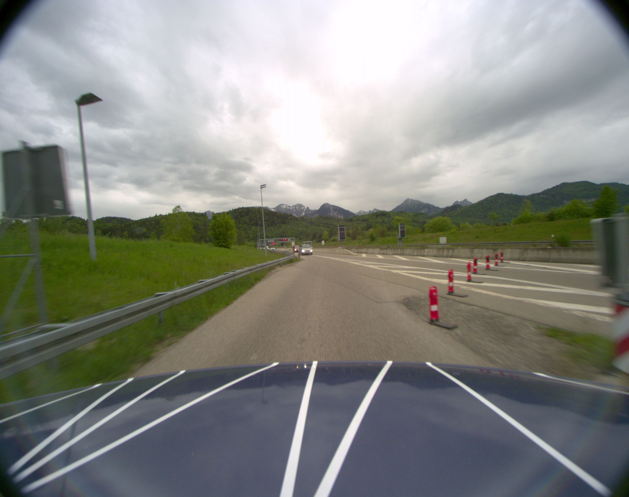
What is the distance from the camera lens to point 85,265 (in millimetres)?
7421

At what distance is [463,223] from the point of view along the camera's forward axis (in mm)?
56620

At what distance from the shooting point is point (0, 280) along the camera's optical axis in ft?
17.7

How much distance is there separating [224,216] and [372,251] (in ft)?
77.2

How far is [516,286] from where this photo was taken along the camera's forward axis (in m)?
7.43

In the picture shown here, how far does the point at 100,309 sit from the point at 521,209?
6919 centimetres

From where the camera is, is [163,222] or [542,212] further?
[542,212]

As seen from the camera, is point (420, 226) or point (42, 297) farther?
point (420, 226)

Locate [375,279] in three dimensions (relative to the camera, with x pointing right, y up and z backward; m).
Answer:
(2.71, -1.29, -9.98)

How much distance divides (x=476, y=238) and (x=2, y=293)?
51.8 m

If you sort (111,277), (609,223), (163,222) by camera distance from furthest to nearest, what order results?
(163,222), (609,223), (111,277)

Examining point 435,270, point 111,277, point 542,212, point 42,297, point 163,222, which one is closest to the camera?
point 42,297

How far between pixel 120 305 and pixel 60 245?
9.98 metres

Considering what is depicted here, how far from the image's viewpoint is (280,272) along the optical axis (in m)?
15.2

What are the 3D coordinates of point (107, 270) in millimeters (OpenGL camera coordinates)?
(-7183, -686, -7607)

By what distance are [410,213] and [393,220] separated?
1268 cm

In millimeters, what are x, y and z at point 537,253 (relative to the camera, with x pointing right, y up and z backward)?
(13819, -153, -13779)

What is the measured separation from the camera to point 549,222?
123 ft

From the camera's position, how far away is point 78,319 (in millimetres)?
4468

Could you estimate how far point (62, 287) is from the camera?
5.80m

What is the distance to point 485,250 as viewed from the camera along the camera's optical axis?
16.9 meters

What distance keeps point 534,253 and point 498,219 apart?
34.2 meters

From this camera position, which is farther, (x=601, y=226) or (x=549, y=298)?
(x=601, y=226)
